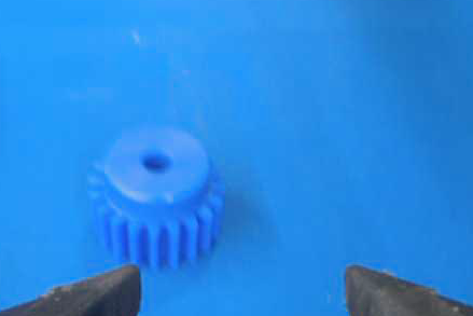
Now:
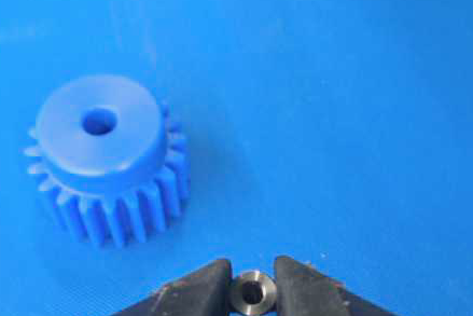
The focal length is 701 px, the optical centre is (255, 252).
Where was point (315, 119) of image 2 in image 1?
[333, 191]
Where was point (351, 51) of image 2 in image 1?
[369, 140]
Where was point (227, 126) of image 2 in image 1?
[258, 188]
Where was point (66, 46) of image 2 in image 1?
[128, 107]
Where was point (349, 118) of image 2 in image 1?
[362, 194]
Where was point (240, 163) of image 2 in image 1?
[265, 219]
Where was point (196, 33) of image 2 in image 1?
[239, 111]
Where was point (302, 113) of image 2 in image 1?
[322, 185]
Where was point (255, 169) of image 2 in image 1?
[278, 225]
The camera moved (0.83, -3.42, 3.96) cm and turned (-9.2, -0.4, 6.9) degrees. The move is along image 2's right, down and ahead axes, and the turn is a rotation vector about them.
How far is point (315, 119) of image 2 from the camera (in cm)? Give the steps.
Match in image 1: (333, 191)
Lens distortion: small
Without the rotation = (333, 191) rotated by (9.2, 0.4, -6.9) degrees = (325, 66)
Shift in y = 66 - 119 = -53 px
Pixels from centre = 66 - 252 = -186 px
Depth = (focal length * move down - pixels from centre * move ahead) / shift = (701 * (-3.42) - (-186) * 3.96) / (-53) = (-2397.42 - (-736.56)) / (-53) = -1660.86 / (-53) = 31.3 cm
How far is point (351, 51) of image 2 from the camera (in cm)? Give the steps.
Match in image 1: (369, 140)
Lens distortion: small
Without the rotation = (369, 140) rotated by (9.2, 0.4, -6.9) degrees = (357, 7)
Shift in y = 7 - 51 = -44 px
Pixels from centre = 7 - 252 = -245 px
Depth = (focal length * move down - pixels from centre * move ahead) / shift = (701 * (-3.42) - (-245) * 3.96) / (-44) = (-2397.42 - (-970.2)) / (-44) = -1427.22 / (-44) = 32.4 cm
